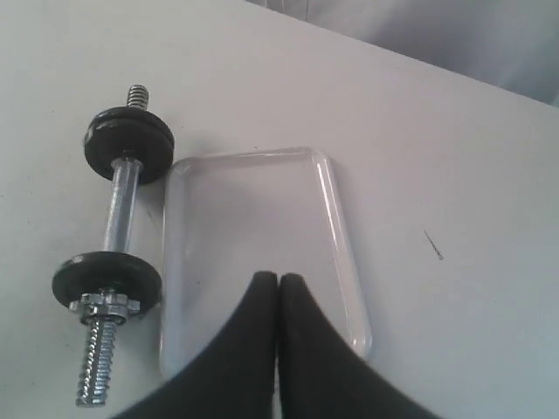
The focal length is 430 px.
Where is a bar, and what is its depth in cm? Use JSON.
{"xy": [118, 218], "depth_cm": 43.6}
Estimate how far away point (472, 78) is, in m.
0.606
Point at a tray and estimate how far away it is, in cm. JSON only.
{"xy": [336, 218], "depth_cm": 49.0}
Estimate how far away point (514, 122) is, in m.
0.558
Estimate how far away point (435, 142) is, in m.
0.548
